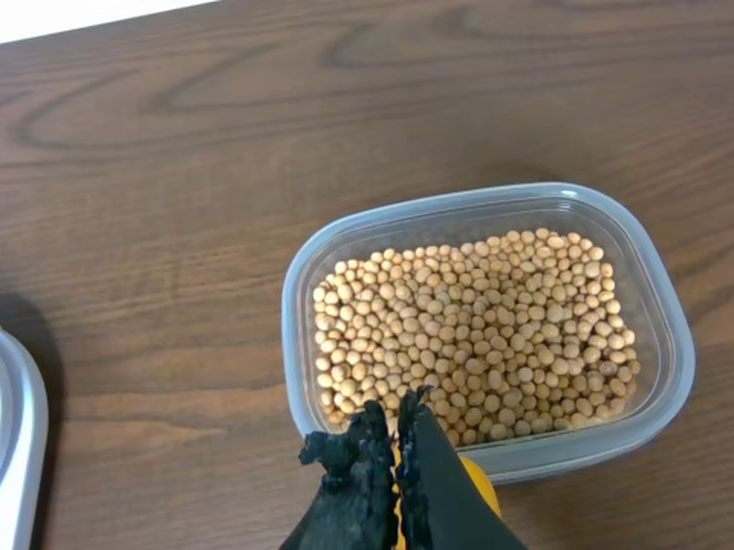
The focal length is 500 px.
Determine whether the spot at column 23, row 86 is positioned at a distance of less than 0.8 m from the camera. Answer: yep
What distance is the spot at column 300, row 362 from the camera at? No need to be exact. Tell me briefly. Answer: Looks like 0.20 m.
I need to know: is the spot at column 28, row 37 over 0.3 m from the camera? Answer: yep
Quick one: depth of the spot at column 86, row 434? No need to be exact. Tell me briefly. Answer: Approximately 0.27 m.
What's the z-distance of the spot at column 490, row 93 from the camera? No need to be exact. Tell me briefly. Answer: The spot at column 490, row 93 sits about 0.34 m away.
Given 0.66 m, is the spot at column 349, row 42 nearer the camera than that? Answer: yep
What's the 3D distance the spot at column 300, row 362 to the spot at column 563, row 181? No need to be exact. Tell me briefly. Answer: The distance is about 0.21 m.
